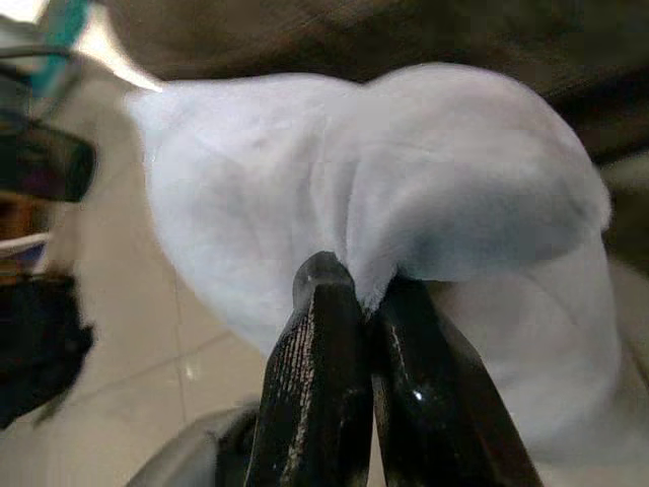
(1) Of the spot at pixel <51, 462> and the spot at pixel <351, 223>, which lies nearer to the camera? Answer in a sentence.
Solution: Comparing how far the spot at pixel <51, 462> and the spot at pixel <351, 223> are from the camera, the nearer is the spot at pixel <351, 223>.
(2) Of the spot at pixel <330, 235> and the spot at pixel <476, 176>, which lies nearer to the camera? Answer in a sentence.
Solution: Comparing how far the spot at pixel <330, 235> and the spot at pixel <476, 176> are from the camera, the nearer is the spot at pixel <476, 176>.
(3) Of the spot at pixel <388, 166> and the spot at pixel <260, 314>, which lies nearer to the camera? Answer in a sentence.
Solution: Comparing how far the spot at pixel <388, 166> and the spot at pixel <260, 314> are from the camera, the nearer is the spot at pixel <388, 166>.
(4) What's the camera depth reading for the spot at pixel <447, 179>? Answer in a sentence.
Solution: The distance between the lens and the spot at pixel <447, 179> is 6.6 cm.
